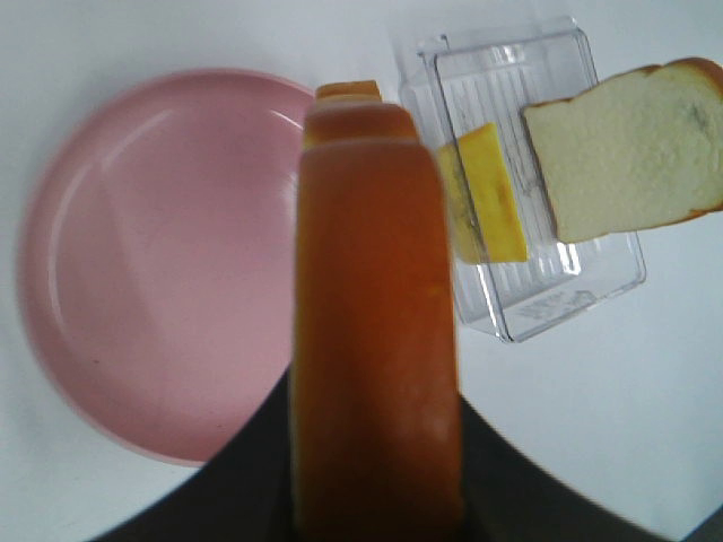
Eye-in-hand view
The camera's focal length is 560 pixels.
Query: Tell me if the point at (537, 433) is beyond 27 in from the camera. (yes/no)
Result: no
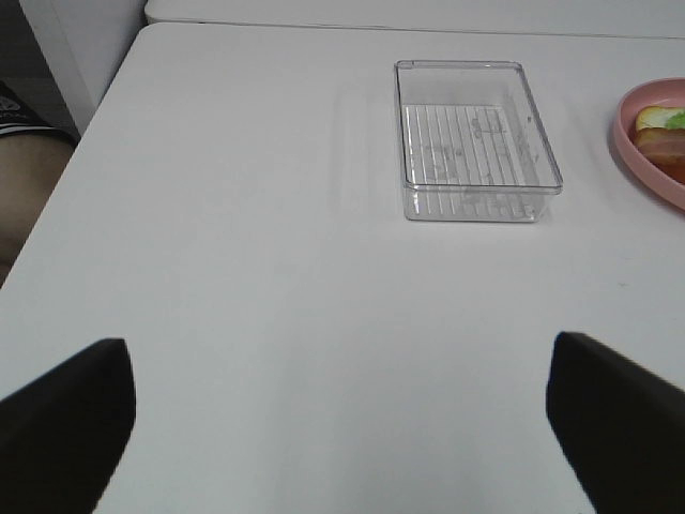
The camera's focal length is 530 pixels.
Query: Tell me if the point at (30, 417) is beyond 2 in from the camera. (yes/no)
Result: yes
